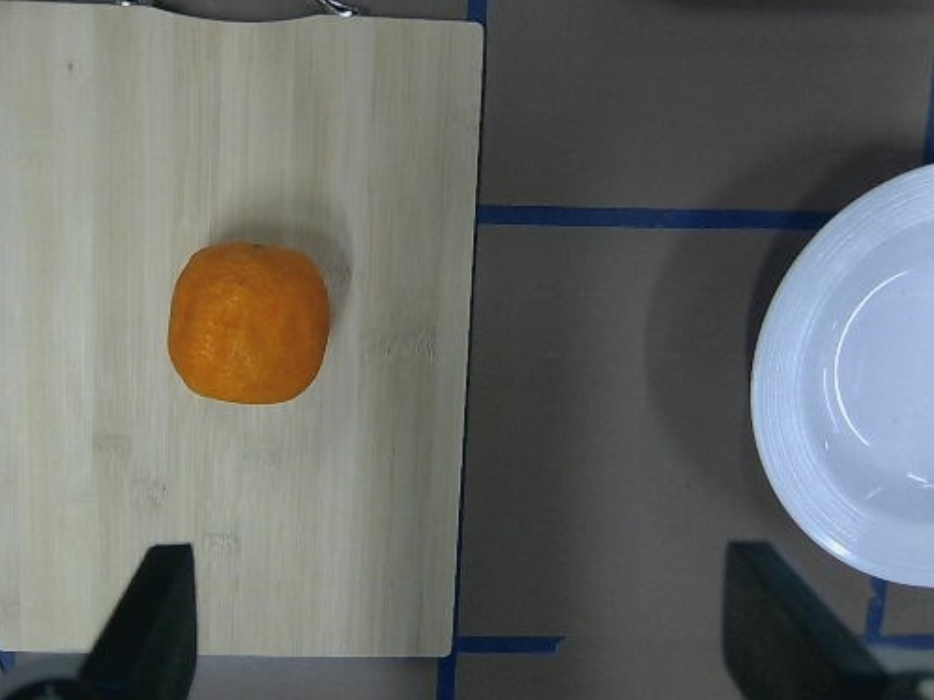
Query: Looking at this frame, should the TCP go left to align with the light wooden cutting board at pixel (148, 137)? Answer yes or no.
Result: yes
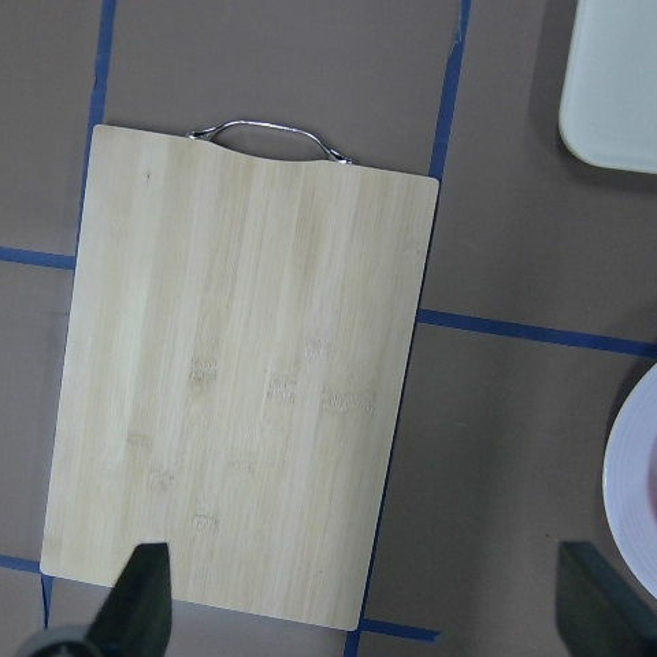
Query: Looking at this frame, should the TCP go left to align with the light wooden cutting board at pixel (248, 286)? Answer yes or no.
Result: yes
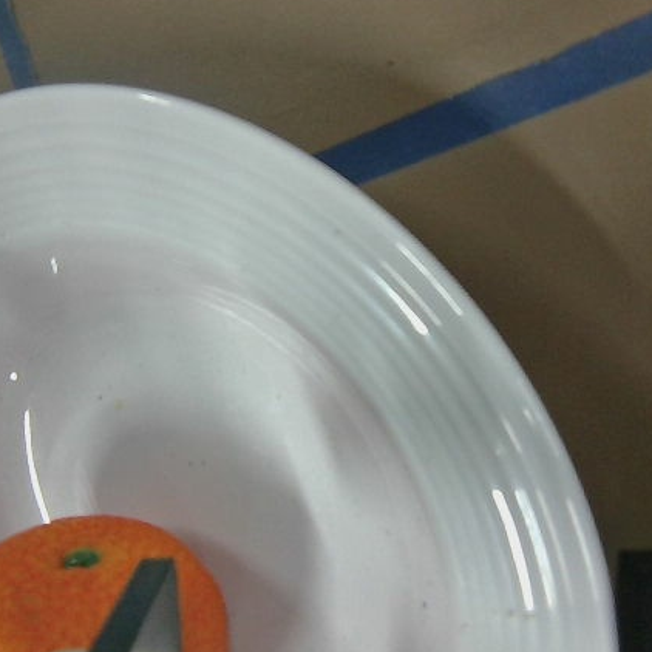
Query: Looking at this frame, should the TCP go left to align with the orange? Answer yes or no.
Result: yes
